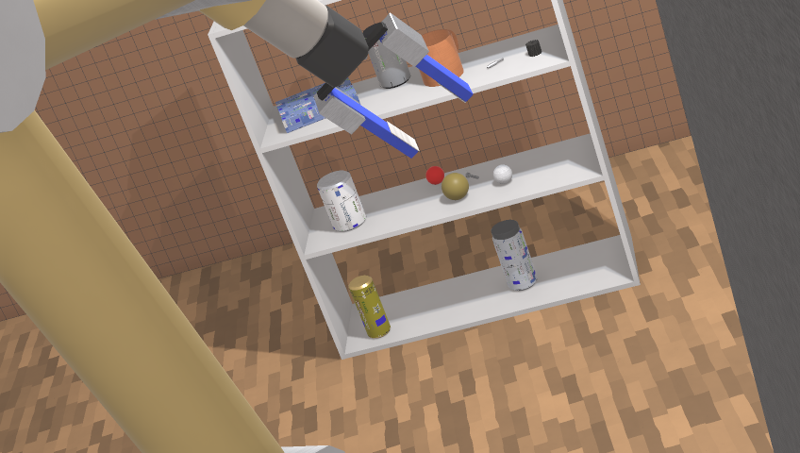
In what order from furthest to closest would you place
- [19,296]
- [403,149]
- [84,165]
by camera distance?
[84,165]
[403,149]
[19,296]

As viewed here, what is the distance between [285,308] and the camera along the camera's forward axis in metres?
3.434

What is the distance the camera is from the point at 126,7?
1.078 metres

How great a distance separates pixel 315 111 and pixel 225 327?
730 mm

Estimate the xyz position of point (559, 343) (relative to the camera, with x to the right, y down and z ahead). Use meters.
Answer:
(0.319, 0.234, 2.932)

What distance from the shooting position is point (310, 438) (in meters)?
2.927

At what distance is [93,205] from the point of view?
92.9cm

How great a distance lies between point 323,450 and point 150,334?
0.206m

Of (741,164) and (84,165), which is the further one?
(84,165)

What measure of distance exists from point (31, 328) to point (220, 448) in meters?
2.865

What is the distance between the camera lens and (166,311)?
0.983 m

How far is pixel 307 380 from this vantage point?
3121 millimetres

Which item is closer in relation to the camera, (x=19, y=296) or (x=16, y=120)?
(x=16, y=120)

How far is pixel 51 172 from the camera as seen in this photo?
0.892 metres

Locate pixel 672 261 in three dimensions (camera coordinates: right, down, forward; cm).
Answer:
(56.7, 7.4, 306.3)

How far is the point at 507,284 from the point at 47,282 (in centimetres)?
230.9

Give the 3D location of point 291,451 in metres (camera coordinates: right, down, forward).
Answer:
(-0.083, 0.172, 1.121)

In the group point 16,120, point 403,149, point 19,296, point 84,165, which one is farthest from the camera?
point 84,165

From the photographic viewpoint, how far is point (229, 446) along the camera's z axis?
1.042 metres

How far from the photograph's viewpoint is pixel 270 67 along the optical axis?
11.475ft

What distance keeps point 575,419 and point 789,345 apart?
1.715m

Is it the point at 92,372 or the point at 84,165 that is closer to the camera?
the point at 92,372

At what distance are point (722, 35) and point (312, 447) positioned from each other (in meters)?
0.458
